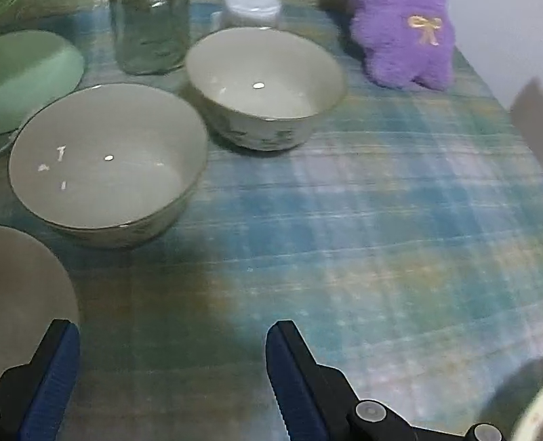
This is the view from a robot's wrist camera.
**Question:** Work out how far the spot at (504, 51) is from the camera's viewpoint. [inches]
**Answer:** 24.2 inches

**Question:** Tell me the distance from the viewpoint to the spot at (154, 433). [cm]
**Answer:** 21.0 centimeters

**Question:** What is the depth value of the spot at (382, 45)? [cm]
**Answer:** 41.2 centimeters

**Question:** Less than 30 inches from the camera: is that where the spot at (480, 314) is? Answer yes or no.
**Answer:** yes

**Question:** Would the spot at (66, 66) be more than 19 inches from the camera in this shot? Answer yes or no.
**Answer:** no

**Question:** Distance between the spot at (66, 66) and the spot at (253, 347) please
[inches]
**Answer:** 12.7 inches

